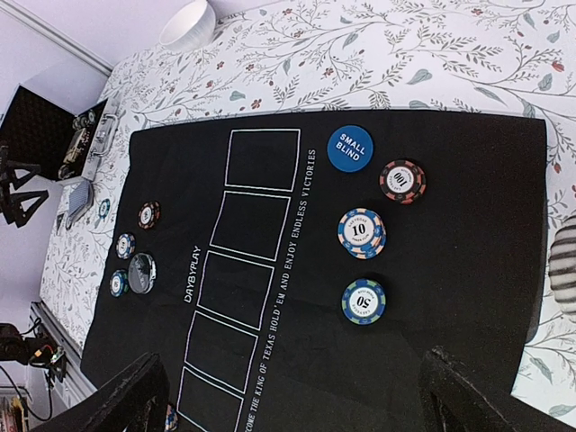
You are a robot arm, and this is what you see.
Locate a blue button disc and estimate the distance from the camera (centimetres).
(349, 148), 30.4 cm
